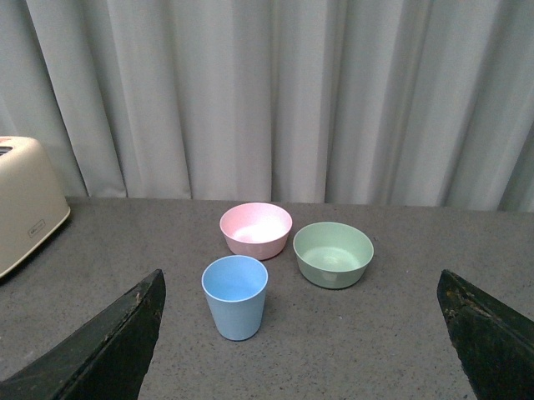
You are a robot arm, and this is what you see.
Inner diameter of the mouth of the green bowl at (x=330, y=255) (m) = 0.11
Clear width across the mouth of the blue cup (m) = 0.07
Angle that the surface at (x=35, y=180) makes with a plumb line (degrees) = 1
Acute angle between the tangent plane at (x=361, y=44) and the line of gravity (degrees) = 4
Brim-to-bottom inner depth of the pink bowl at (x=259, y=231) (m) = 0.04
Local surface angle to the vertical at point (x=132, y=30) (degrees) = 6
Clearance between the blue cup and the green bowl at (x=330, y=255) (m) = 0.08
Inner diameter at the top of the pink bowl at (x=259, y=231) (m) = 0.12
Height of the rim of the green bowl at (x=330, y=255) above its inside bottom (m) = 0.04
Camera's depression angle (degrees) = 30
